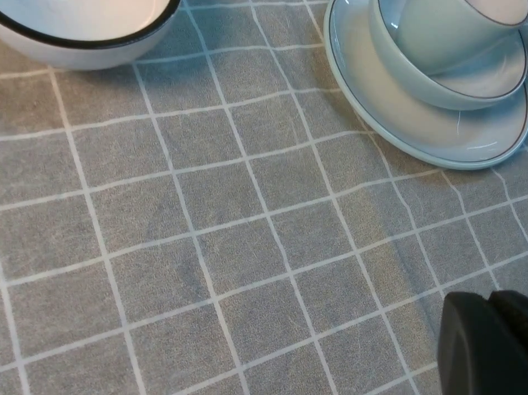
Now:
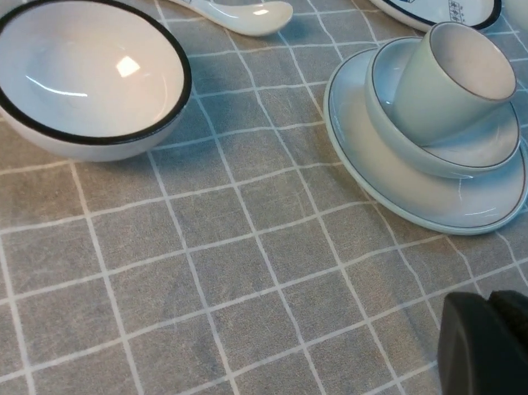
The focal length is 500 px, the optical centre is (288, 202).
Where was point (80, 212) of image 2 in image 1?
[60, 125]
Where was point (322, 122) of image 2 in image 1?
[321, 45]
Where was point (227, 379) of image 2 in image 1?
[211, 302]
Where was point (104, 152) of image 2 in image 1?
[85, 59]
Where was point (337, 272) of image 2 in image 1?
[329, 202]
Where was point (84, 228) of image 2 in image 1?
[64, 142]
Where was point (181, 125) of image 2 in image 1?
[169, 38]
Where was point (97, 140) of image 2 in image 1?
[77, 43]
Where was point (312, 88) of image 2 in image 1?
[312, 7]
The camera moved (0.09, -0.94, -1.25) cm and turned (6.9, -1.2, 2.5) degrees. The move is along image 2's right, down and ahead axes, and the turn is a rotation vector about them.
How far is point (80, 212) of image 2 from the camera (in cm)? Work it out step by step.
In image 1: (60, 125)
Lens distortion: small
Corrected for the turn = (60, 125) rotated by (-6.9, 1.2, -2.5) degrees = (73, 196)
Parallax in y = 196 − 212 = -16 px
Pixels from centre = 196 − 202 = -6 px
Depth = (focal length × move down − pixels from centre × move ahead) ÷ parallax = (500 × (-0.94) − (-6) × (-1.25)) ÷ (-16) = (-470 − 7.5) ÷ (-16) = -477.5 ÷ (-16) = 29.8 cm
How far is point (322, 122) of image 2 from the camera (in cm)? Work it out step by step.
In image 1: (321, 45)
Lens distortion: small
Corrected for the turn = (321, 45) rotated by (-6.9, 1.2, -2.5) degrees = (325, 107)
Parallax in y = 107 − 122 = -15 px
Pixels from centre = 107 − 202 = -95 px
Depth = (focal length × move down − pixels from centre × move ahead) ÷ parallax = (500 × (-0.94) − (-95) × (-1.25)) ÷ (-15) = (-470 − 118.75) ÷ (-15) = -588.75 ÷ (-15) = 39.2 cm
